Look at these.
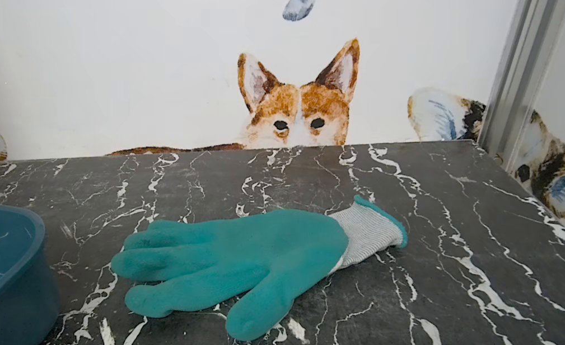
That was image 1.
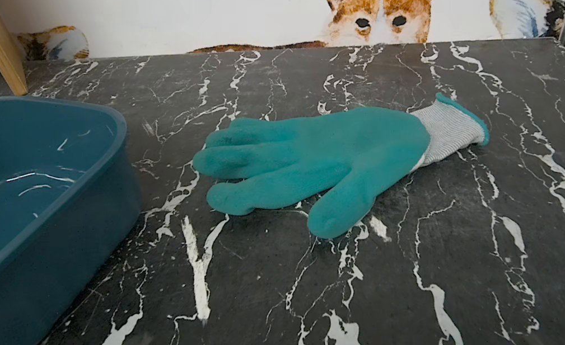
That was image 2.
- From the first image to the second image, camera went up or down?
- down
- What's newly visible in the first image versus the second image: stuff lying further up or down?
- up
